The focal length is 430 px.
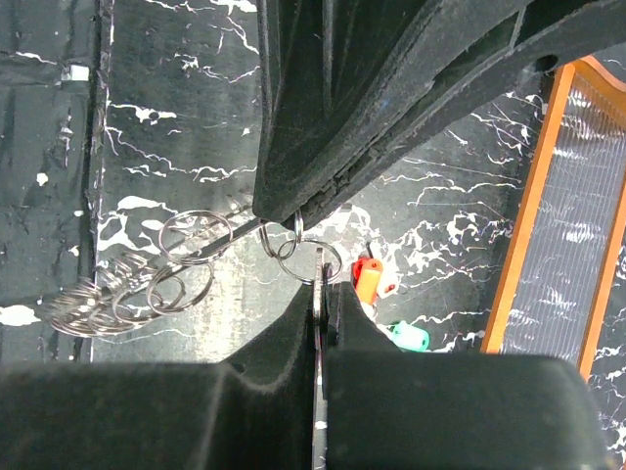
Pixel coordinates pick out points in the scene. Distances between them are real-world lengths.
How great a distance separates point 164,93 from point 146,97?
13 mm

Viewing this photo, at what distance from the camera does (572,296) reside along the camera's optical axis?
0.498m

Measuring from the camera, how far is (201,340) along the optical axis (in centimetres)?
33.2

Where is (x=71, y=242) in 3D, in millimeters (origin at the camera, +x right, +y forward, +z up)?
(-161, 299, -5)

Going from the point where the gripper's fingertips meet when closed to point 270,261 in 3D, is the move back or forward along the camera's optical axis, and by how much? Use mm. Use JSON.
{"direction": "forward", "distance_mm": 202}

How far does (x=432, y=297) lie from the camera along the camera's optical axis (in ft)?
1.371

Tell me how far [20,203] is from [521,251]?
440mm

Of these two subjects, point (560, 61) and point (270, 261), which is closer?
point (560, 61)

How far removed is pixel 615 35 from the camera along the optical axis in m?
0.088

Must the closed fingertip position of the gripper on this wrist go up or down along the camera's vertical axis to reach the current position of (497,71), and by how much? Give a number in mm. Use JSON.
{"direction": "up", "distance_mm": 57}

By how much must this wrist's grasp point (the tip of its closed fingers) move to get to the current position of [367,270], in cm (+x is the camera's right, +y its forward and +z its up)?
(4.4, 22.6, -1.3)

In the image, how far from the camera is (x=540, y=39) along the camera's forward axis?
0.285ft

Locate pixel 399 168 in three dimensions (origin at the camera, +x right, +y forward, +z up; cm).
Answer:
(8.3, 39.7, 6.2)

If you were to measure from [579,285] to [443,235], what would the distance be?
22.8 cm

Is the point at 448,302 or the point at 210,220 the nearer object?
the point at 210,220

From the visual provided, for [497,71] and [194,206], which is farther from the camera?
[194,206]

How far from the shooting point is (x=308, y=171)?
4.28 inches

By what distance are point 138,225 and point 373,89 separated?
0.262 m

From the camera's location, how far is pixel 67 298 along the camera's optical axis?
11.76 inches

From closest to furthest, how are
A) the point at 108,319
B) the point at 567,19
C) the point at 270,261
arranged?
the point at 567,19
the point at 108,319
the point at 270,261

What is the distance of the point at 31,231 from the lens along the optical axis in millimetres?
290

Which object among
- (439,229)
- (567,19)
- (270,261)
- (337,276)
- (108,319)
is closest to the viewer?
(567,19)

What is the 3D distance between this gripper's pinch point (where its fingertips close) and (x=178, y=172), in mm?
212

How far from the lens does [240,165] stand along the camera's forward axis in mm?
339

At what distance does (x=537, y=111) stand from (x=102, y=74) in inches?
17.28

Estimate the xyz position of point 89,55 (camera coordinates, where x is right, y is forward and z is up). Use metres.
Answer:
(-0.150, 0.300, 0.121)

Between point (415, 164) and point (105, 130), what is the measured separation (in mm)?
261
